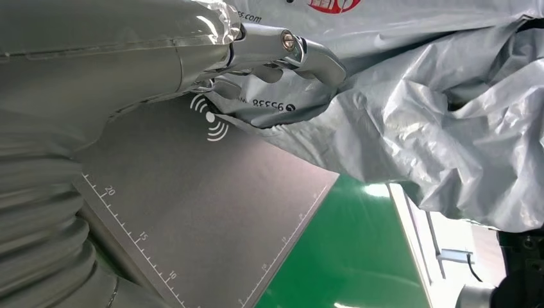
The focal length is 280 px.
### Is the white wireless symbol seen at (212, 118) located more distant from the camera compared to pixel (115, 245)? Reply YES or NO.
YES

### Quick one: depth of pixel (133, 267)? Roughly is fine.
I'd say 8 inches.

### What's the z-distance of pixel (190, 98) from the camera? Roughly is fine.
10 inches or so.

